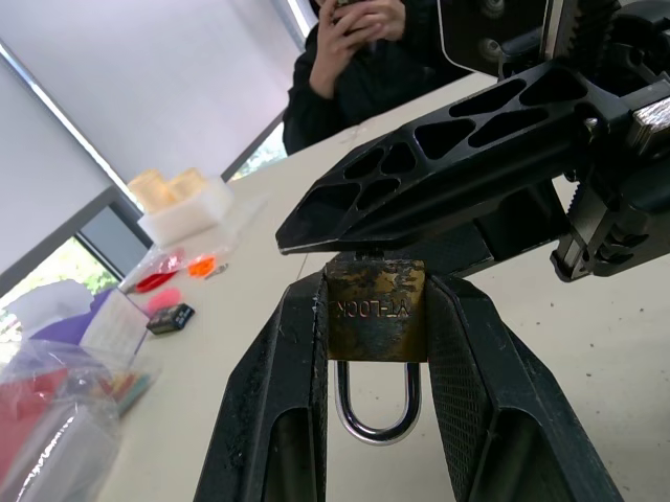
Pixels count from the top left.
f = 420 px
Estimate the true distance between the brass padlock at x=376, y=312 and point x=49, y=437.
~29.0 cm
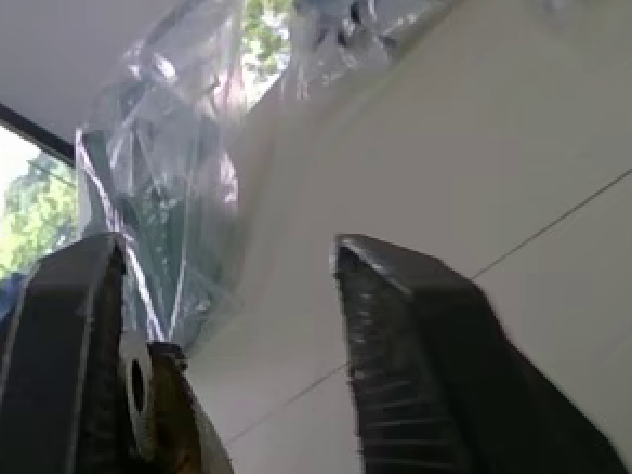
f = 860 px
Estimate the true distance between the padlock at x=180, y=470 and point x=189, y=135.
~52.0 cm
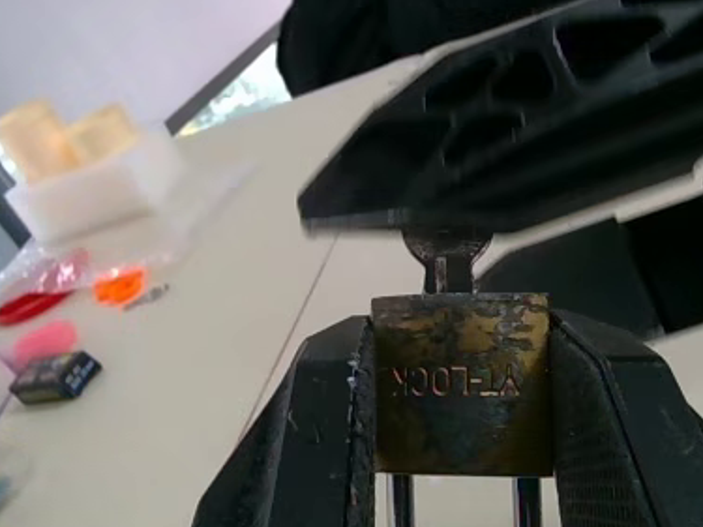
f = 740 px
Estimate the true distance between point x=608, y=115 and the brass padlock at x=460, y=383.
~3.7 cm
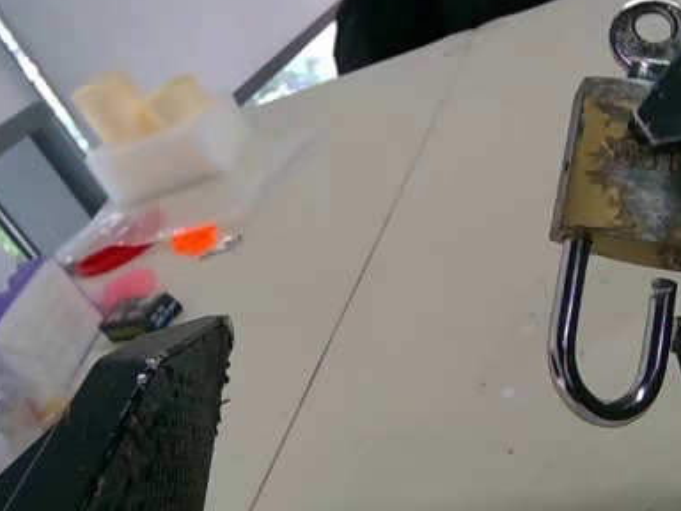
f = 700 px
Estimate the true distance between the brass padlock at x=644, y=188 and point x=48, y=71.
~96.2 cm
